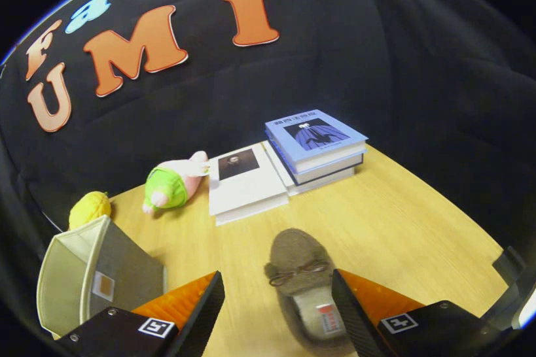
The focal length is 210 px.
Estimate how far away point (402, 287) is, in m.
0.227
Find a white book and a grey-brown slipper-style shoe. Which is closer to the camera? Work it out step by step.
White book: pixel (249, 191), depth ~ 44.1 cm
Grey-brown slipper-style shoe: pixel (301, 267), depth ~ 22.8 cm
Compare the depths: 22.8 < 44.1
Closer: grey-brown slipper-style shoe
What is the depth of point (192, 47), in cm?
51.7
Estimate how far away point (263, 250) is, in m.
0.351
